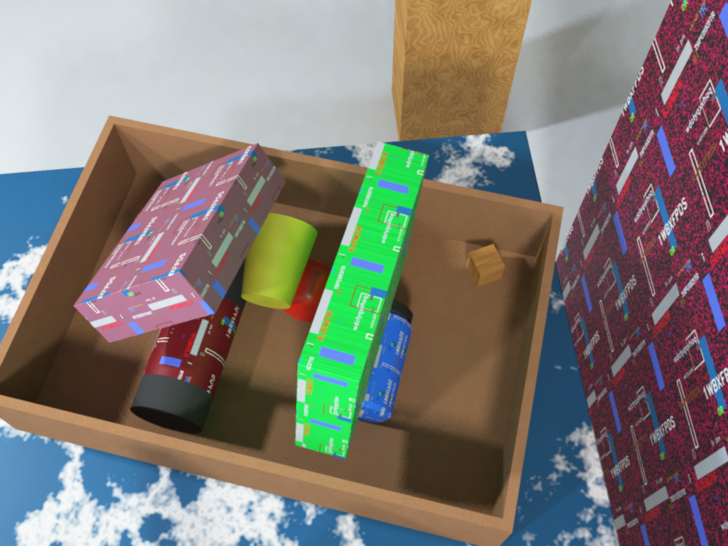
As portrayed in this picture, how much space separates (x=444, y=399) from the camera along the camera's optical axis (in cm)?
102.5

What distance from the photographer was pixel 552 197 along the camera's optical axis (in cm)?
193.9

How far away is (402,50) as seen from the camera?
5.711ft

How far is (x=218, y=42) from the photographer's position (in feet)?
7.081

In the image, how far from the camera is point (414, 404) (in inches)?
40.24

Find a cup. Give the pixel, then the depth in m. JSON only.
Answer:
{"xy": [277, 261], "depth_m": 0.953}

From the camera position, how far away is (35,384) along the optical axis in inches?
39.91

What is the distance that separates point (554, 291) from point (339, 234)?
0.989 feet

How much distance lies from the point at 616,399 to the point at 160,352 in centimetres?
77.0

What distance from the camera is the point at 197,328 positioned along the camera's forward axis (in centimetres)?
97.6

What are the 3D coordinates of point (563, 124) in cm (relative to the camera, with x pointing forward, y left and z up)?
(203.4, -49.5, 37.0)

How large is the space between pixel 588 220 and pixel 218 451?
814 mm

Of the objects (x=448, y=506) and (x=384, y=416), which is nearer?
(x=448, y=506)

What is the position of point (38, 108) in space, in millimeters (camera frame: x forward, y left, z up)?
(2064, 821, 414)

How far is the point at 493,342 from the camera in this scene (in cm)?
105.9

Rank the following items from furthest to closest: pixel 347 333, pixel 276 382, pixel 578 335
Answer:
1. pixel 578 335
2. pixel 276 382
3. pixel 347 333

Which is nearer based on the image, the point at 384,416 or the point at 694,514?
the point at 384,416

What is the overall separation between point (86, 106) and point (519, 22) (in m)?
1.097
